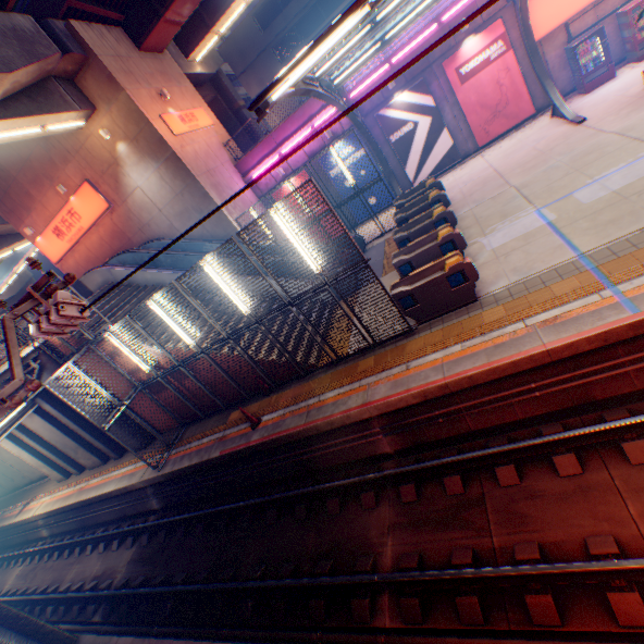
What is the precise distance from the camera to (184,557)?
33.7ft

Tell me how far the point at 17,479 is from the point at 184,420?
55.9ft

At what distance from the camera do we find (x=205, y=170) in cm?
1797

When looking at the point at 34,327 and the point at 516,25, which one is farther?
the point at 516,25

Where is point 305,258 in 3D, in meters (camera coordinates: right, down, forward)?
(-0.44, -1.62, 8.87)

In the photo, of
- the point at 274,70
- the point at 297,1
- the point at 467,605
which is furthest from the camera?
the point at 274,70

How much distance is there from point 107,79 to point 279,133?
8203mm

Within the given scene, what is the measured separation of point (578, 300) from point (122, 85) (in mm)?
19171

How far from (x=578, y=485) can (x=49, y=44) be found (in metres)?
21.5

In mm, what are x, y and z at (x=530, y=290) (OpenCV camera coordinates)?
(4830, -720, 8224)

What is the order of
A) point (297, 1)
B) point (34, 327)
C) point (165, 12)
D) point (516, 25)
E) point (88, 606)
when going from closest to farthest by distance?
point (34, 327) < point (88, 606) < point (516, 25) < point (165, 12) < point (297, 1)

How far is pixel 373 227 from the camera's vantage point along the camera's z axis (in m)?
19.5

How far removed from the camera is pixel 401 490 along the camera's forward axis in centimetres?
758

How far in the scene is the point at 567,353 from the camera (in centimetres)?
673

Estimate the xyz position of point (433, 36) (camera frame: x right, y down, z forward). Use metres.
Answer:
(5.00, -12.87, 15.84)

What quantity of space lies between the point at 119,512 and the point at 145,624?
635cm

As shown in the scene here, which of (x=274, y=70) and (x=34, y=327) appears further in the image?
(x=274, y=70)

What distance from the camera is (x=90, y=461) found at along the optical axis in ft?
55.9

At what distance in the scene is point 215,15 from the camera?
67.1ft

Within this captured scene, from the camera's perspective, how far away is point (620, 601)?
15.0 ft

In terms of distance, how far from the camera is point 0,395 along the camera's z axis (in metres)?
4.15

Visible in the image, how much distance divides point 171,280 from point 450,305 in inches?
470

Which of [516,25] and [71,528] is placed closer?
[516,25]
